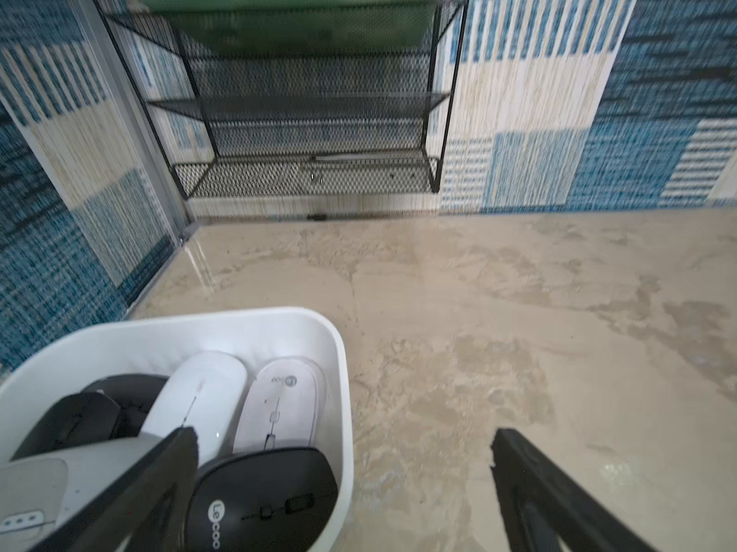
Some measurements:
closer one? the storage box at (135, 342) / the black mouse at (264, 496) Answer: the black mouse
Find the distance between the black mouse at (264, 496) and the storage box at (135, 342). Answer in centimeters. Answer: 17 cm
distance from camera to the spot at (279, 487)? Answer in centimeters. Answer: 18 cm
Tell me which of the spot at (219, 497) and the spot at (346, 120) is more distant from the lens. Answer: the spot at (346, 120)
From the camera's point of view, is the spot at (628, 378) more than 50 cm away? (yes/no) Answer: no
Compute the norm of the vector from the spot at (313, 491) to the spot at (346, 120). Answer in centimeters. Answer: 41 cm
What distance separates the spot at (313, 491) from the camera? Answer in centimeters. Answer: 18 cm
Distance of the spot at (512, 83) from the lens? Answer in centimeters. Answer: 42 cm
